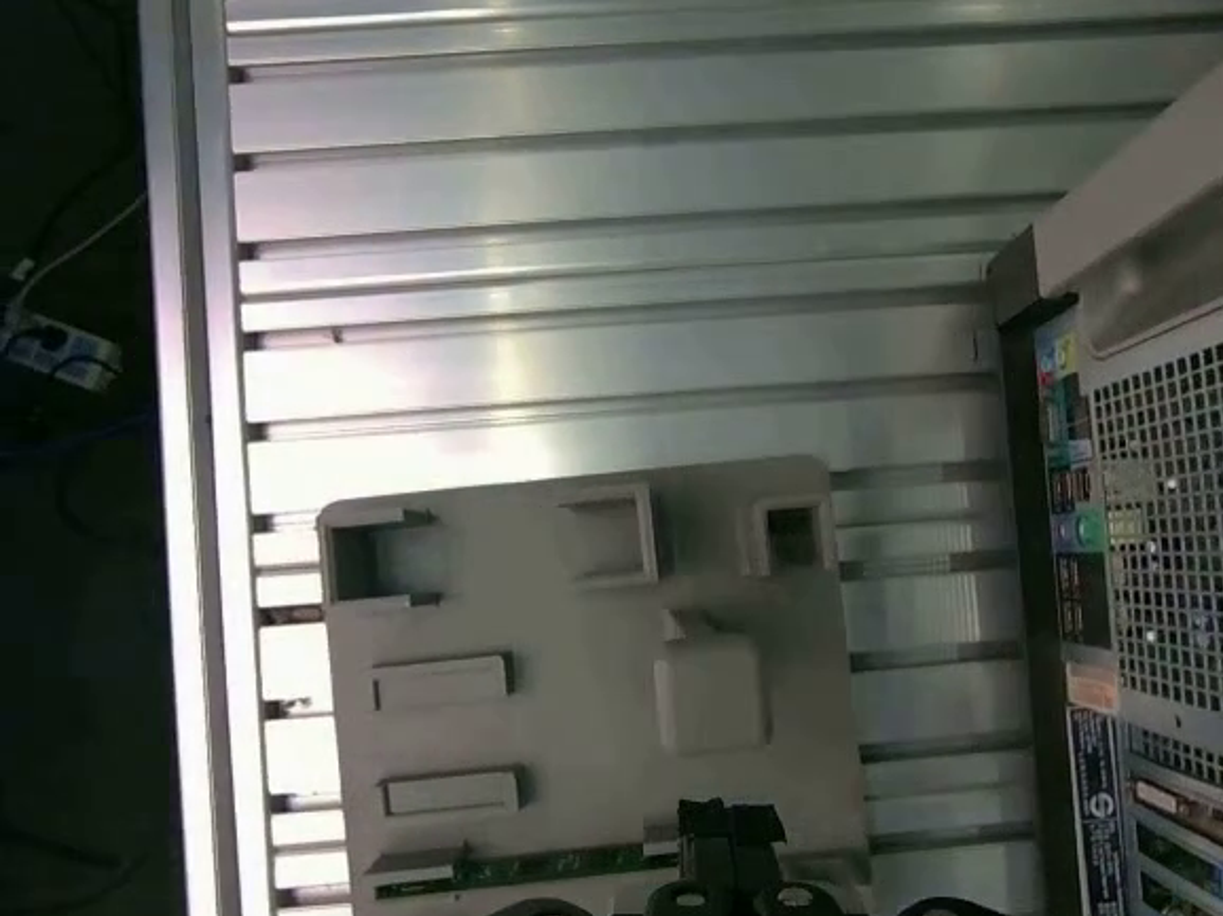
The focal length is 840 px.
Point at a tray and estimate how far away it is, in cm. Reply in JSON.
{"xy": [487, 616], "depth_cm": 35.2}
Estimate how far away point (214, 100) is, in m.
0.366
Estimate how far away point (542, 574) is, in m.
0.353
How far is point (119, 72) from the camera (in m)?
1.196
